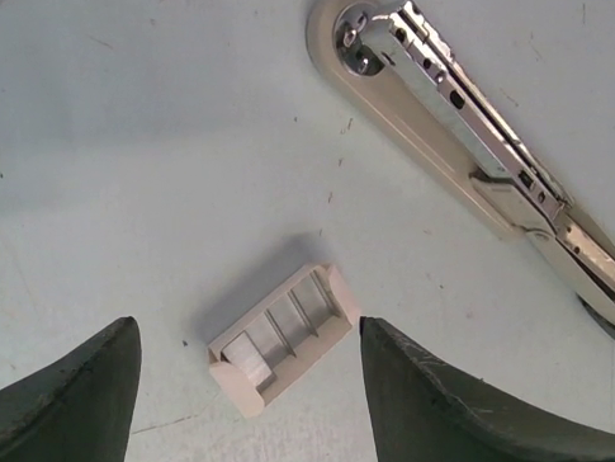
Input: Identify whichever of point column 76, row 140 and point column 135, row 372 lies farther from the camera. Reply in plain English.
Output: Between point column 135, row 372 and point column 76, row 140, the one that lies farther from the camera is point column 76, row 140.
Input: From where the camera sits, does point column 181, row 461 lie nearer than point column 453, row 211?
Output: Yes.
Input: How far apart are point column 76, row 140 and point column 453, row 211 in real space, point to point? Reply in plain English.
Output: The Euclidean distance from point column 76, row 140 to point column 453, row 211 measures 175 mm.
